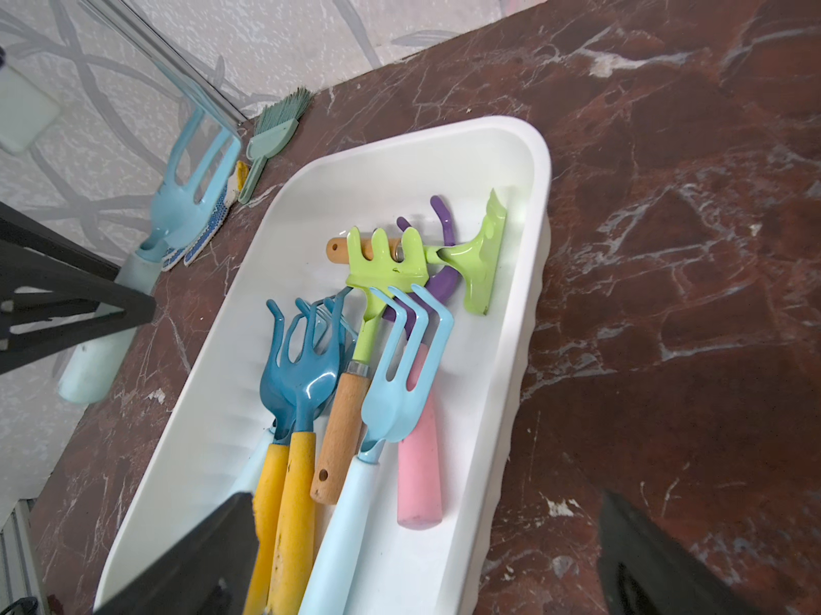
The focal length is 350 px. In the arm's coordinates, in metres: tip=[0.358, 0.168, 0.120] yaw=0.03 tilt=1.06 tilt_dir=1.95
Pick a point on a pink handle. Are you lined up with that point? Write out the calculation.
Pink handle: at (418, 490)
Going straight down, the gripper lands at: (482, 508)
Gap right in the picture ≈ -0.057 m
Gap up in the picture ≈ 0.009 m
Picture right, in the arm's axes = (cos(yaw), sin(yaw)) = (cos(0.03), sin(0.03)) = (1.000, 0.030)
Picture up, in the arm's axes = (-sin(yaw), cos(yaw)) = (-0.030, 1.000)
Move = gap right × picture right + gap up × picture up = -0.057 × (1.000, 0.030) + 0.009 × (-0.030, 1.000) = (-0.057, 0.007) m
New position = tip + move = (0.358, 0.168) + (-0.057, 0.007) = (0.301, 0.175) m
Length of the move = √((-0.057)² + 0.007²) = 0.057 m
Lined up (within 0.02 m)? 0.057 ≥ 0.02, so no
